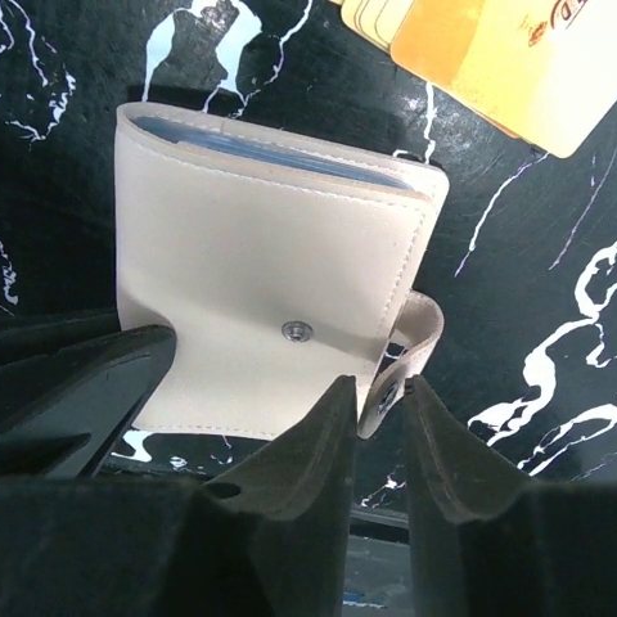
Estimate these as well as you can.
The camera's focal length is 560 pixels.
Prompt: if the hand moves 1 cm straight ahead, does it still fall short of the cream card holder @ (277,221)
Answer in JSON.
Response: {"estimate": true}

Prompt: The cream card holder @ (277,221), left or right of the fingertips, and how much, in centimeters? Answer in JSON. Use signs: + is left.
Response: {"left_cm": 2.4}

